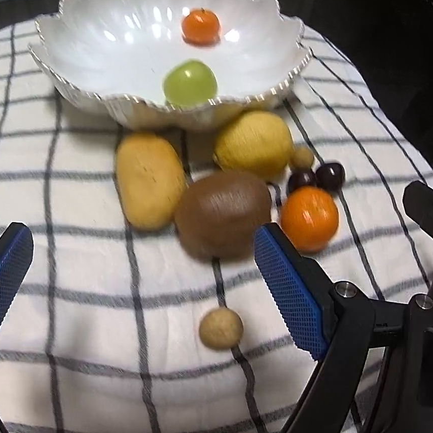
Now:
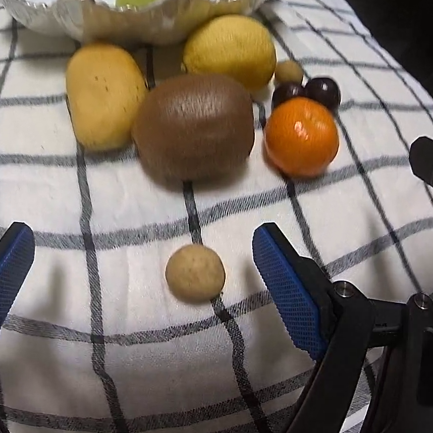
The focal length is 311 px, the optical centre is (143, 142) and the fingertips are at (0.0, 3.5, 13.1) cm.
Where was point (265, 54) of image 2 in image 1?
[284, 149]
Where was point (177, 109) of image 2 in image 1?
[214, 206]
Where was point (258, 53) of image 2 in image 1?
[278, 149]
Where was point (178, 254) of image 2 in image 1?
[209, 316]
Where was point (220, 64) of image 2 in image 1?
[247, 160]
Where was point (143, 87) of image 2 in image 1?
[182, 176]
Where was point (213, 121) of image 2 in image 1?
[241, 217]
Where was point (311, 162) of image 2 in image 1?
[314, 241]
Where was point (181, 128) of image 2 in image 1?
[216, 222]
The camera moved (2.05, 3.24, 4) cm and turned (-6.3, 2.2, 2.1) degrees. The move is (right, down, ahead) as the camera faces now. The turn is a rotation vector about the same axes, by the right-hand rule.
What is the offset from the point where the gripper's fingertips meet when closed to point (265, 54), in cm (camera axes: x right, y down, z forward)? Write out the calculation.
Same point in image 1: (284, 149)
Lens distortion: too large to triangulate
Depth by eye ≈ 17.5 cm
Right of the camera ≈ 7.5 cm
Down from the camera ≈ -5.4 cm
From the fingertips = (right, down, depth) - fingertips = (7.5, -5.4, 17.5) - (0.0, 3.5, 13.1) = (7.5, -8.9, 4.4) cm
Would the fingertips close on that exact spot? no
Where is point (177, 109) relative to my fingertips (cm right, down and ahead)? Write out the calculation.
Same point in image 1: (214, 206)
Lens distortion: small
Corrected for the turn = (214, 206) rotated by (6.3, -2.2, -2.1) degrees = (202, 168)
Disparity in y = 168 - 109 = 59 px
Pixels from centre = 168 - 142 = 26 px
Depth = (focal length · move down - pixels from centre · move ahead) / disparity = (311 · 3.24 - 26 · 4) / 59 = (1007.64 - 104) / 59 = 903.64 / 59 = 15.3 cm
Right of the camera = (x - centre x) · depth / focal length = (177 - 143) · 15.3 / 311 = 1.7 cm
Down from the camera = (y - centre y) · depth / focal length = (109 - 142) · 15.3 / 311 = -1.6 cm
From the fingertips = (right, down, depth) - fingertips = (1.7, -1.6, 15.3) - (0.0, 3.5, 13.1) = (1.7, -5.1, 2.2) cm
Would the fingertips close on that exact spot? no
